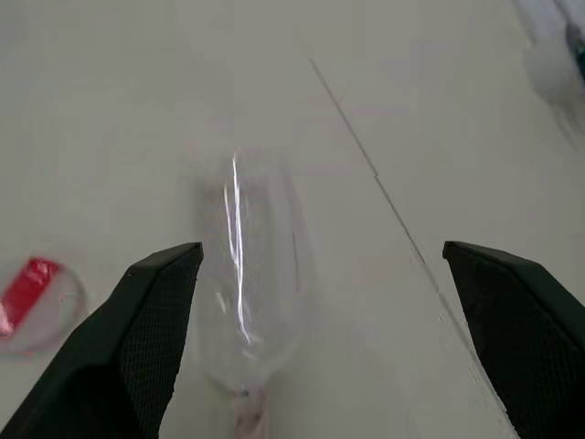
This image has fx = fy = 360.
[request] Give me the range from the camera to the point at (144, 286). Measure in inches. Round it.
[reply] Maybe 3 in.
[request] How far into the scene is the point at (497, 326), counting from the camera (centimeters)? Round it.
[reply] Its depth is about 8 cm.
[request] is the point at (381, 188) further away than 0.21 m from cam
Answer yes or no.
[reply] yes
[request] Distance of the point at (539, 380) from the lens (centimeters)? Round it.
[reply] Looks like 6 cm.
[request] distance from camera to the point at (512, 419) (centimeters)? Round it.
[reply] It's roughly 7 cm from the lens.
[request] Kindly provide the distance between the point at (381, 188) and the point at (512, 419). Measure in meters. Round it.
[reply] Around 0.24 m.
